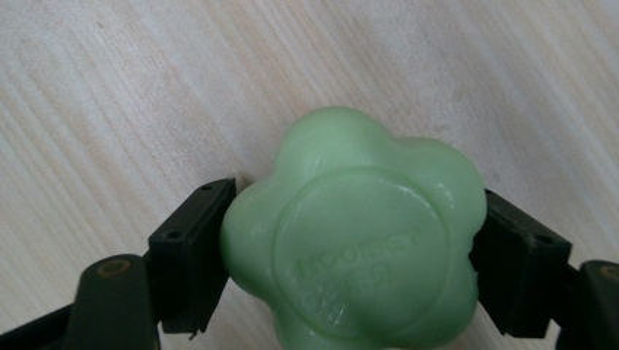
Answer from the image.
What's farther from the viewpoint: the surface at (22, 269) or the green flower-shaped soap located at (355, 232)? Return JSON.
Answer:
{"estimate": "surface at (22, 269)"}
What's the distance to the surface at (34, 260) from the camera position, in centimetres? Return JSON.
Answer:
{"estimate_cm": 11}
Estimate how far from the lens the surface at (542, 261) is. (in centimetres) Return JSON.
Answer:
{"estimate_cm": 6}
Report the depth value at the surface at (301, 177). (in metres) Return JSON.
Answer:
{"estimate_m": 0.06}
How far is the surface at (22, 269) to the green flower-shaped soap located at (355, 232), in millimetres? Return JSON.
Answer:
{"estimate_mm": 118}
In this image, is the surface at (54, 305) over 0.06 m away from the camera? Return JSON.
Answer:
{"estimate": true}
